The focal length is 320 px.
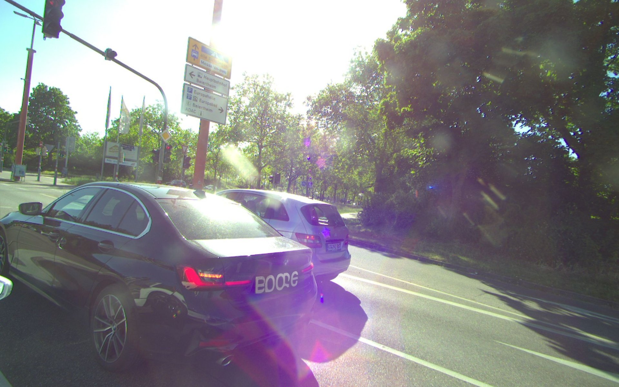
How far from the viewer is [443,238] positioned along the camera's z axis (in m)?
13.9

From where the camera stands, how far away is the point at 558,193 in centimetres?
1346

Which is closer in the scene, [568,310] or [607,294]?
[568,310]

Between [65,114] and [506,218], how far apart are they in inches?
2717

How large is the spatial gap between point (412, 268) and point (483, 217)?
18.9 feet

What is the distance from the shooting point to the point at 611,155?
9158mm

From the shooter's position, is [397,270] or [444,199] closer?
[397,270]

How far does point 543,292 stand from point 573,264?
11.2 ft

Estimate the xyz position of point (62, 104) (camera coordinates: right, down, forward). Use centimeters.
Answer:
(-4186, -1589, 5361)

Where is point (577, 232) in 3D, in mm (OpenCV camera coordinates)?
(9225, 996, 10994)

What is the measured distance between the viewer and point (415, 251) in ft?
39.7

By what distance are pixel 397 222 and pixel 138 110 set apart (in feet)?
121

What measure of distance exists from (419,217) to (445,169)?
11.2ft

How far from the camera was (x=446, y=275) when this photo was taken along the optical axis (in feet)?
29.8

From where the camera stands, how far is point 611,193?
15.0 meters

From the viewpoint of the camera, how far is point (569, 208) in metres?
14.2

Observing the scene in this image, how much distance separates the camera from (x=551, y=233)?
11.2m

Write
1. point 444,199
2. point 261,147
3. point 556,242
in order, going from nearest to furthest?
point 556,242, point 444,199, point 261,147

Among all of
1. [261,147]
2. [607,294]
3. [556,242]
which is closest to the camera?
[607,294]

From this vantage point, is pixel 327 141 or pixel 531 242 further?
pixel 327 141

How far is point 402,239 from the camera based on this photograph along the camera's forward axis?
14.6 metres

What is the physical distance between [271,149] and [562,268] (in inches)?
1313

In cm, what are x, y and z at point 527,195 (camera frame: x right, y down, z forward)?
(960, -27, 1408)
